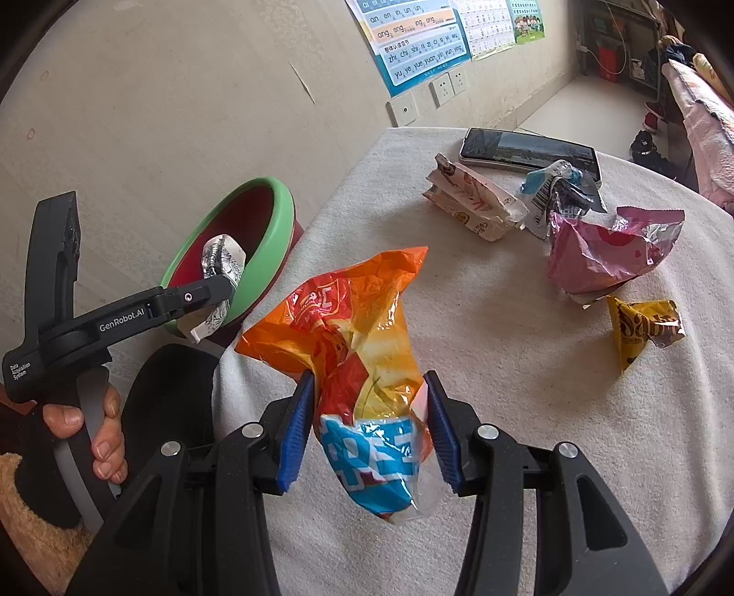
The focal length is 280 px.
please estimate depth for point column 475, row 408
(Unit: cm) Tell me briefly.

Looks like 16.4cm.

What depth would a depth sensor at the camera report for point column 324, row 304? (Unit: cm) Tell me briefly.

Roughly 13.3cm from the viewpoint.

Along the viewing direction, how far away is point column 418, row 399? (Unit: cm) Tell me briefly.

Estimated at 9.8cm.

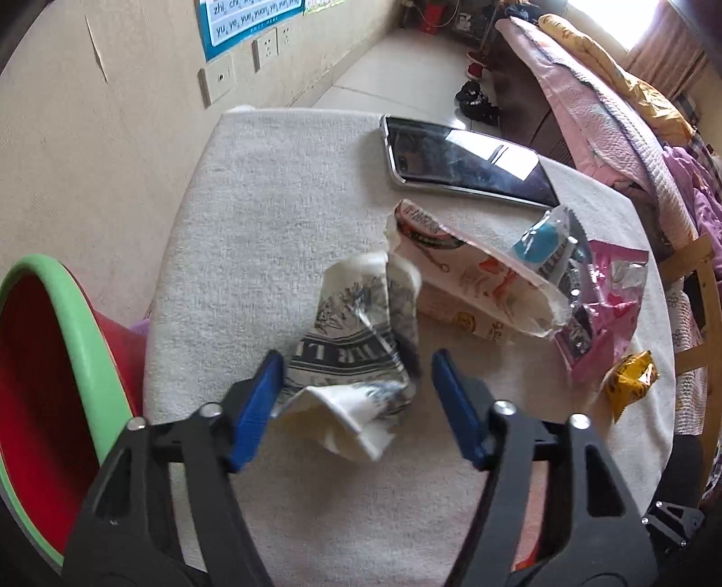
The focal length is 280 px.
please estimate depth for point column 256, row 187
(Unit: cm) Tell me briefly.

Looks like 16.1cm.

What depth would a depth sensor at the camera report for point column 260, row 486? (Unit: cm) Tell me briefly.

Roughly 10.2cm from the viewpoint.

Along the viewing direction, how far away is point column 257, row 133? (Unit: cm) Tell me briefly.

Estimated at 17.9cm.

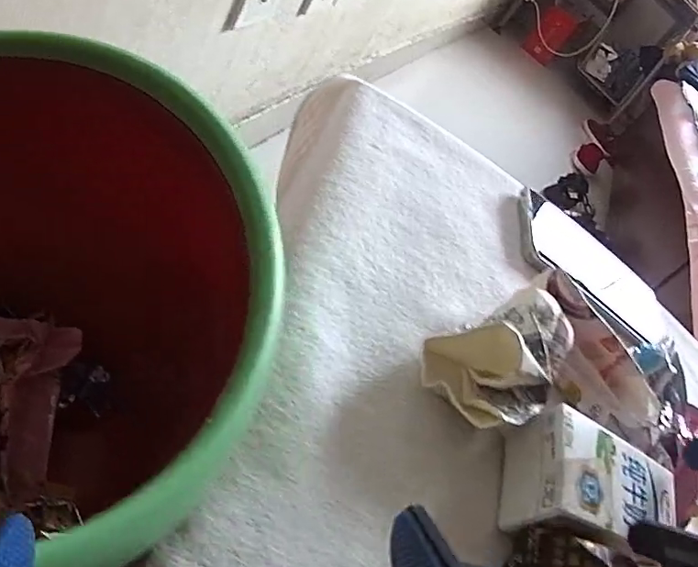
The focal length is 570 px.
please estimate depth for point column 341, row 394
(Unit: cm) Tell me briefly.

Looks like 22.9cm.

What depth would a depth sensor at the camera report for point column 179, row 332? (Unit: cm) Tell me briefly.

Roughly 27.4cm from the viewpoint.

Along the viewing direction, how far away is point column 230, row 390? (Unit: cm) Tell me briefly.

Estimated at 17.0cm.

